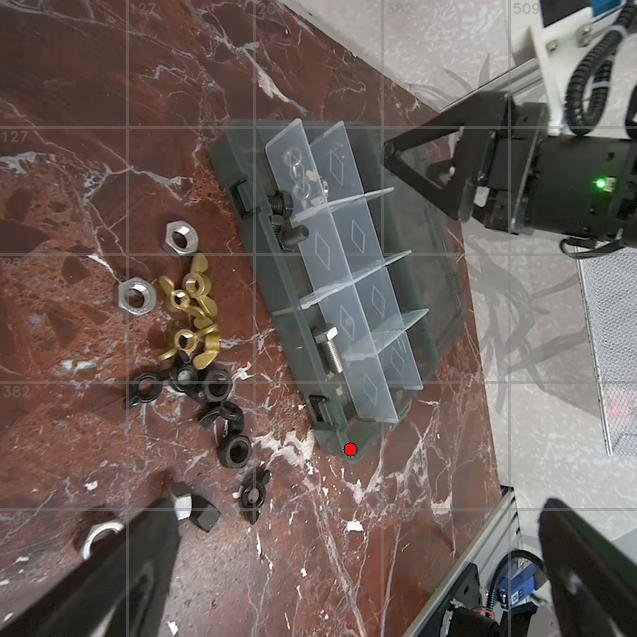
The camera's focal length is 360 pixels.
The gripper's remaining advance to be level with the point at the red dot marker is 18.5 centimeters.
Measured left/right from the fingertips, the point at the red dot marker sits 0.8 centimeters left.
